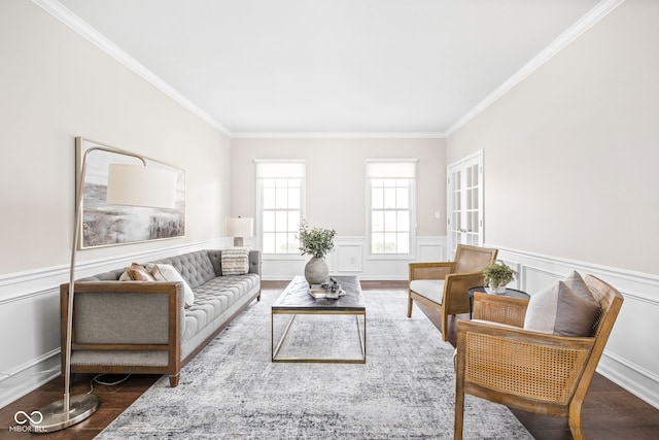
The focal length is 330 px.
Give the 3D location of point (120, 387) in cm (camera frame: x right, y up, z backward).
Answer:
(-148, -119, -231)

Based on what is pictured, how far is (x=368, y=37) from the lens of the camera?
2.86 meters

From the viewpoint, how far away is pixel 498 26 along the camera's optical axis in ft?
8.88

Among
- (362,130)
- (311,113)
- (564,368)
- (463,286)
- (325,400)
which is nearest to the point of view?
(564,368)

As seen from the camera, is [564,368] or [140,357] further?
[140,357]

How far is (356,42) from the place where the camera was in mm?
2945

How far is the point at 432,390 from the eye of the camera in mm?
2279

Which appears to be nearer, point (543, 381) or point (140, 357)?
point (543, 381)

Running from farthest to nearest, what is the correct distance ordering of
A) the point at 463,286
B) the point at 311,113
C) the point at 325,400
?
the point at 311,113
the point at 463,286
the point at 325,400

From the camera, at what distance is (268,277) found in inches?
243

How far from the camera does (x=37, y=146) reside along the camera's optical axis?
2326 mm

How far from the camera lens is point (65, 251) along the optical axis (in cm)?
256

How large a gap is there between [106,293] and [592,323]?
2.92m

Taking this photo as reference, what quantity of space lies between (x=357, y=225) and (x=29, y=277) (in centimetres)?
470

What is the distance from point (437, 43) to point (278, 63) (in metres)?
1.55

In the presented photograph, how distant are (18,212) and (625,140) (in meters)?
4.22

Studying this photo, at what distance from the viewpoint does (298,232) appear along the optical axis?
20.1ft

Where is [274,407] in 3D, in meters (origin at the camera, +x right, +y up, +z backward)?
(-0.35, -1.19, -2.07)

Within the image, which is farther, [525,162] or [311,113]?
[311,113]

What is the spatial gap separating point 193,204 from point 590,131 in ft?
15.0

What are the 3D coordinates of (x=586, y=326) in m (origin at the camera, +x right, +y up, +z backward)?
(1.25, -0.52, -1.59)

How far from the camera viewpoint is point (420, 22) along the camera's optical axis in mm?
2637

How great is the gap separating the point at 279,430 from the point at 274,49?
307 cm
